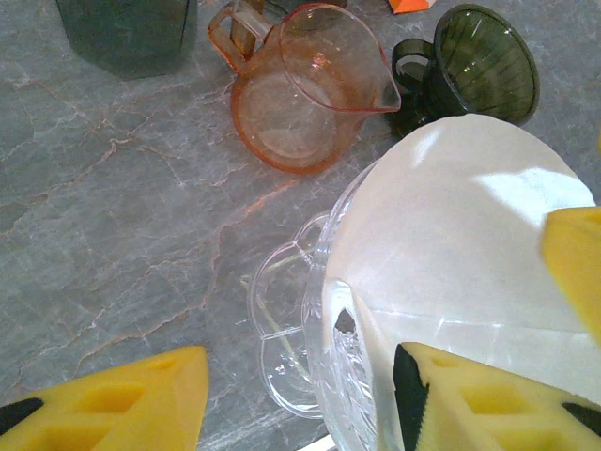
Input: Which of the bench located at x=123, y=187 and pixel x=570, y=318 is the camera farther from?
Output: The bench located at x=123, y=187
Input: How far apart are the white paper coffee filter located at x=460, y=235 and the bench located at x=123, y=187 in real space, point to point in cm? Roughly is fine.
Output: Approx. 22 centimeters
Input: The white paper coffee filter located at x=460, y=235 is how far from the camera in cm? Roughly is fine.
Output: Approx. 13 centimeters
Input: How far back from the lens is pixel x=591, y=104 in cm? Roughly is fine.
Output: Approx. 47 centimeters
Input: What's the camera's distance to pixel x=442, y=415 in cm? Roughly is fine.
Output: Approx. 6 centimeters
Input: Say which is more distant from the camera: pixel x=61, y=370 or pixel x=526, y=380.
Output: Pixel x=61, y=370
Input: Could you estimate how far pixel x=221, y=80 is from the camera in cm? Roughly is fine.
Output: Approx. 29 centimeters
